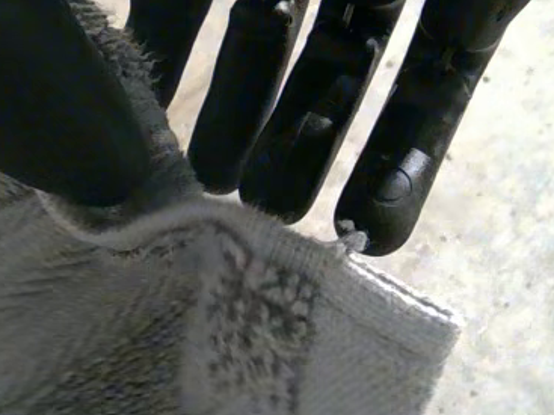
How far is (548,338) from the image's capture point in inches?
22.91

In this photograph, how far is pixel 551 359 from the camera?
57.2 centimetres

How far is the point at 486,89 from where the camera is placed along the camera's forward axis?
28.04 inches

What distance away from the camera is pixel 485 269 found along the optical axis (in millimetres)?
607

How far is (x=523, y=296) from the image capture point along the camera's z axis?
0.60 m

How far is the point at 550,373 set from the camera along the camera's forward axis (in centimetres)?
56.7
